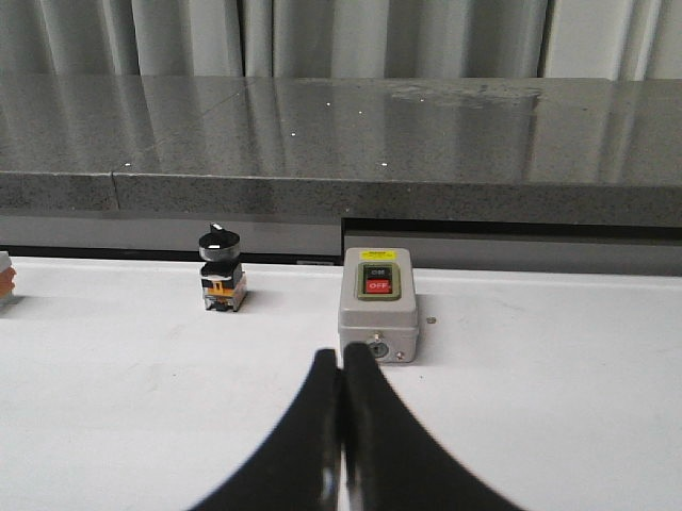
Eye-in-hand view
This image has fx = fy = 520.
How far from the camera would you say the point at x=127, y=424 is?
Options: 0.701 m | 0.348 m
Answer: 0.348 m
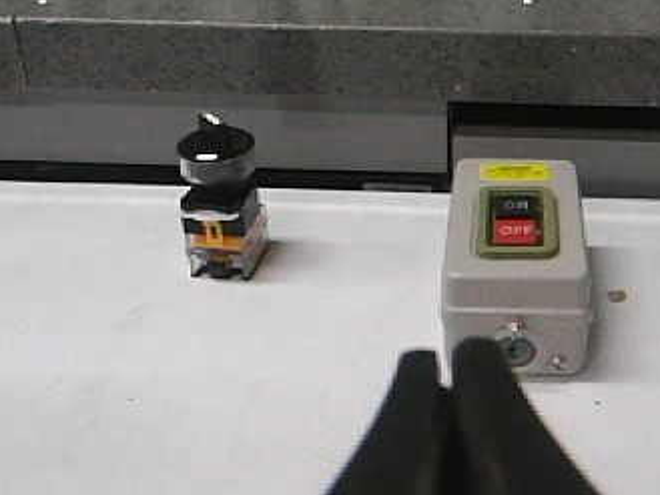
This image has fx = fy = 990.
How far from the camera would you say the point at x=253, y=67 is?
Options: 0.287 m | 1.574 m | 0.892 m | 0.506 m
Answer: 0.506 m
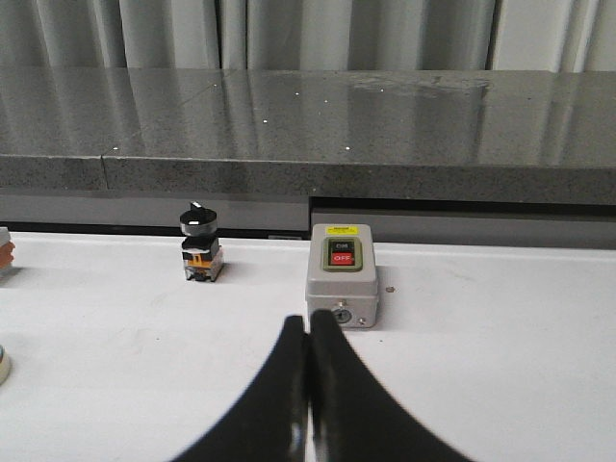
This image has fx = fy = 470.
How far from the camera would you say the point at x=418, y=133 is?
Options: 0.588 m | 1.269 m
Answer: 0.588 m
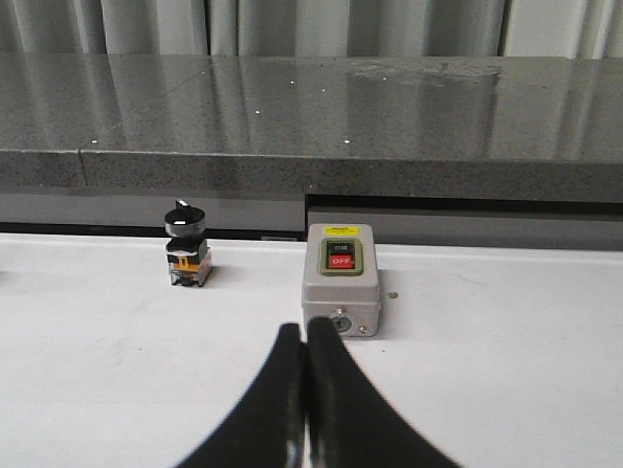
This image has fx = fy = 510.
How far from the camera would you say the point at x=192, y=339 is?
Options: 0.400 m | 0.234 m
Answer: 0.400 m
